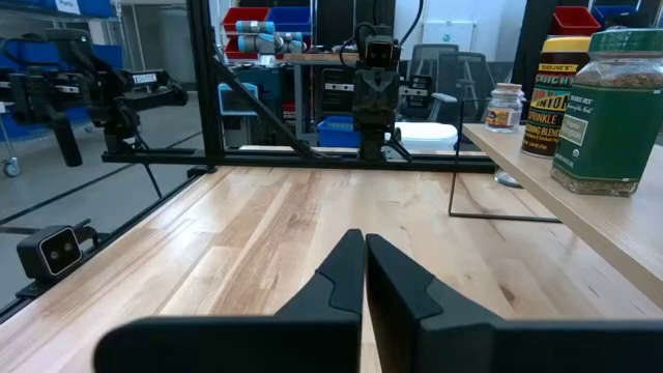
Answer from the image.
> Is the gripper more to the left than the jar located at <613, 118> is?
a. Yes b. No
a. Yes
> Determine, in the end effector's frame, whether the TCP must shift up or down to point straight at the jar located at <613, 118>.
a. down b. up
b. up
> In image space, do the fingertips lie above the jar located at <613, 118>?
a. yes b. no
b. no
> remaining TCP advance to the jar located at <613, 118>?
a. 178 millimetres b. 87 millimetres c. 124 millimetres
c. 124 millimetres
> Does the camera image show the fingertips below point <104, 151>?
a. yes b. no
a. yes
